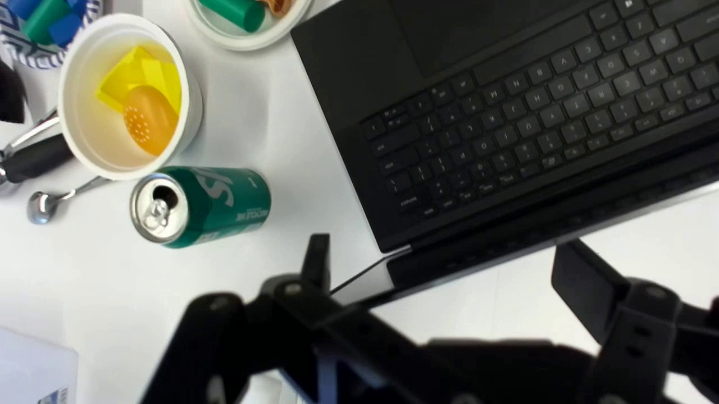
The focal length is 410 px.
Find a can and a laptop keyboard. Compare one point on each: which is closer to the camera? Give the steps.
Can: at (198, 205), depth ≈ 30.9 cm
Laptop keyboard: at (470, 138), depth ≈ 35.3 cm
Compare the depths: 30.9 < 35.3
Closer to the camera: can
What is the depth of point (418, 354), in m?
0.08
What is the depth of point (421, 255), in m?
0.36
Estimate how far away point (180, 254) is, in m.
0.45
